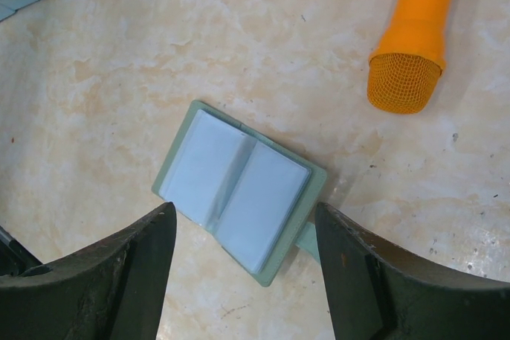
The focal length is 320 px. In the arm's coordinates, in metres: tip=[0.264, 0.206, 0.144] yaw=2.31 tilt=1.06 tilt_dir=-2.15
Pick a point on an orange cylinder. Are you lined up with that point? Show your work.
Orange cylinder: at (408, 65)
Going straight down, the gripper lands at: (307, 209)
Gap right in the picture ≈ 0.077 m
Gap up in the picture ≈ 0.091 m
Picture right, in the arm's axes = (cos(yaw), sin(yaw)) = (cos(2.31), sin(2.31)) = (-0.674, 0.739)
Picture up, in the arm's axes = (-sin(yaw), cos(yaw)) = (-0.739, -0.674)
Move = gap right × picture right + gap up × picture up = 0.077 × (-0.674, 0.739) + 0.091 × (-0.739, -0.674) = (-0.119, -0.004) m
New position = tip + move = (0.264, 0.206) + (-0.119, -0.004) = (0.145, 0.202) m
Length of the move = √((-0.119)² + (-0.004)²) = 0.119 m
Lined up (within 0.02 m)? 0.119 ≥ 0.02, so no
